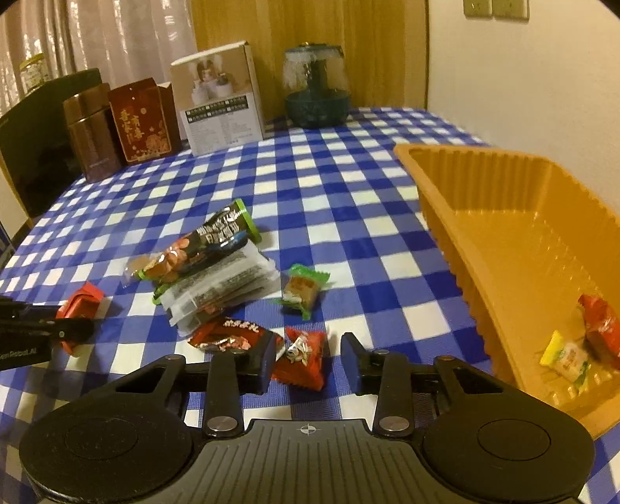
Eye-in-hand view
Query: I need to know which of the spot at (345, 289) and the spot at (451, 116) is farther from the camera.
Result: The spot at (451, 116).
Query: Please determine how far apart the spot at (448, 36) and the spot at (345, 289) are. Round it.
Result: Roughly 0.59 metres.
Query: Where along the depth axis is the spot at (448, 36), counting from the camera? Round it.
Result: Roughly 0.44 metres.
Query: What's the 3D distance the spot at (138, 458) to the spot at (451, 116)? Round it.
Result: Roughly 0.68 metres.
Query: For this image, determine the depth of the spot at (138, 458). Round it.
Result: Roughly 0.04 metres.
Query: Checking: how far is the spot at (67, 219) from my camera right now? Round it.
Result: Roughly 0.37 metres.
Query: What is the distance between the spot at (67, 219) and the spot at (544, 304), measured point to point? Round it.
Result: Roughly 0.63 metres.
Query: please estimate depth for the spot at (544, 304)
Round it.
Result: Roughly 0.18 metres.
